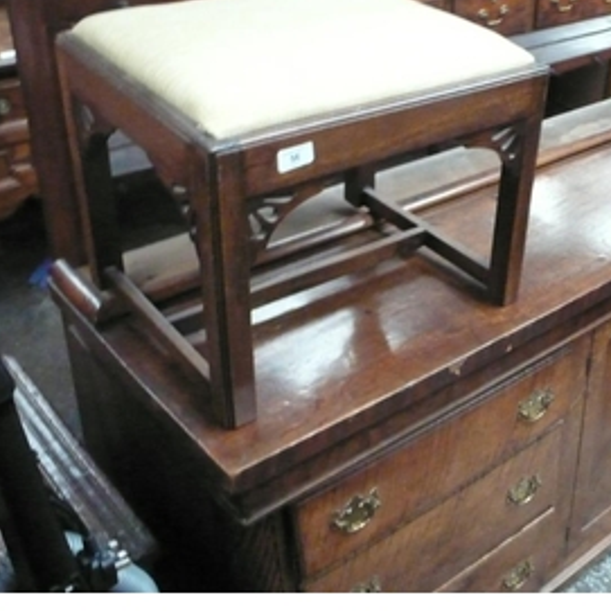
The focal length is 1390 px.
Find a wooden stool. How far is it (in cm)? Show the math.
Location: (291, 138)
Opposite edges: (80, 174), (544, 98)
Span in pixels = √((544 − 80)² + (174 − 98)²) = 470 px
Physical span ≈ 64.8 cm
Distance from the camera = focal length × physical span ÷ span in pixels = 1390 × 64.8 ÷ 470 = 191.6 cm
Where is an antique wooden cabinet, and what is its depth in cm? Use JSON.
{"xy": [521, 382], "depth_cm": 232.0}
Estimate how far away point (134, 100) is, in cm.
185.5
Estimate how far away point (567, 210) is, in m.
2.584
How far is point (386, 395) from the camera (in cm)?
205.4
